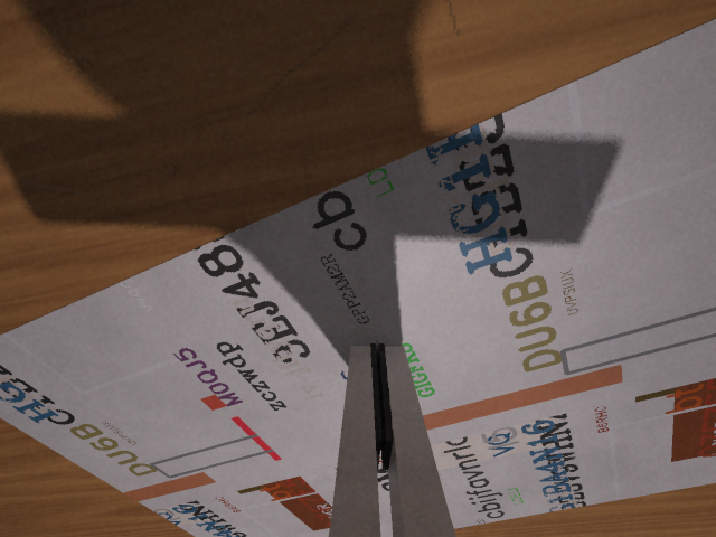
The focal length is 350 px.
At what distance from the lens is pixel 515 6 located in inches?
2.80

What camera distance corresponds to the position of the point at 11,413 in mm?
146

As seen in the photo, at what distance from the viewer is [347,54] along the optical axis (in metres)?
0.076

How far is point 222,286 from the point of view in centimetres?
11.0

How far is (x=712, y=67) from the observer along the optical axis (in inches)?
3.01

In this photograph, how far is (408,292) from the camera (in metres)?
0.110

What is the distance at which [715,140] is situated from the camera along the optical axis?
0.278 ft

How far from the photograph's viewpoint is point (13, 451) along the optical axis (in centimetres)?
16.2

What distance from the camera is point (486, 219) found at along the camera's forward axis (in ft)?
0.317
